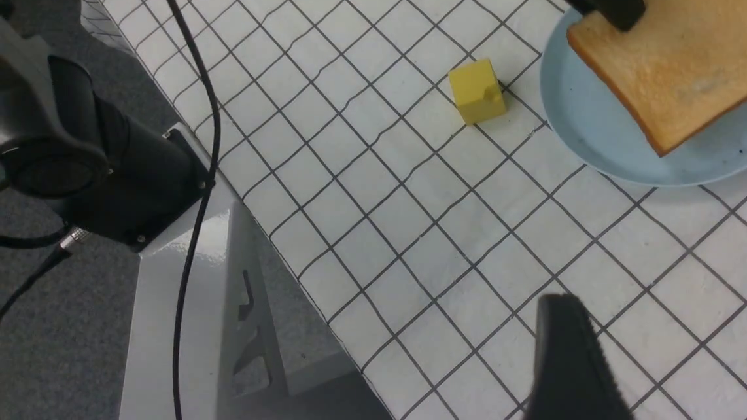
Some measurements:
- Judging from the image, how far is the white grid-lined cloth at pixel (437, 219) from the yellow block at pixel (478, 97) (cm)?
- Roughly 10.2 centimeters.
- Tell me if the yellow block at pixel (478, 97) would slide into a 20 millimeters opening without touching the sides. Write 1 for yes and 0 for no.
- 0
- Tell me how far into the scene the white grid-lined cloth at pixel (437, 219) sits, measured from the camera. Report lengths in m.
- 0.476 meters.
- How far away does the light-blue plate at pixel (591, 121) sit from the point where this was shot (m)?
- About 0.462 meters.
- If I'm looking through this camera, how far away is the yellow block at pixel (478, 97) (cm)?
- Close to 46.3 centimeters.
